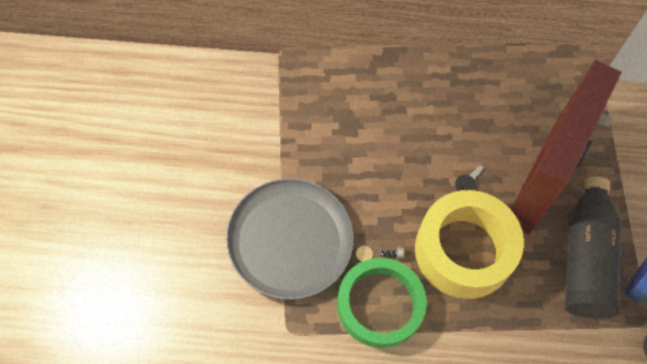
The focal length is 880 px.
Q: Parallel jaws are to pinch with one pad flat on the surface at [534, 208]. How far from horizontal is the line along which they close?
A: 0 degrees
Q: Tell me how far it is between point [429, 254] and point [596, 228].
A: 19 centimeters
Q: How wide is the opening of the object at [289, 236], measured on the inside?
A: 15 centimeters
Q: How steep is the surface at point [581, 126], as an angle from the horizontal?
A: 0 degrees
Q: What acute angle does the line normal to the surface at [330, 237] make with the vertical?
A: 0 degrees
